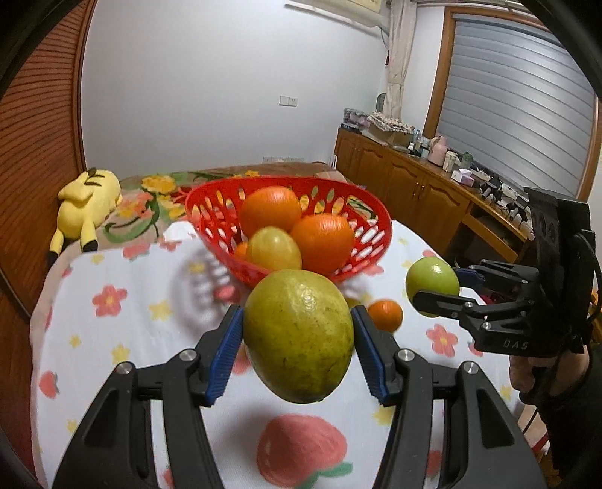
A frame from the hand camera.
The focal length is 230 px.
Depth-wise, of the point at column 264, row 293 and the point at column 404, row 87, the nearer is the point at column 264, row 293.
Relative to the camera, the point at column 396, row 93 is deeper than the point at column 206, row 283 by 4.6 ft.
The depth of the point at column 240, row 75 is 4.9 ft.
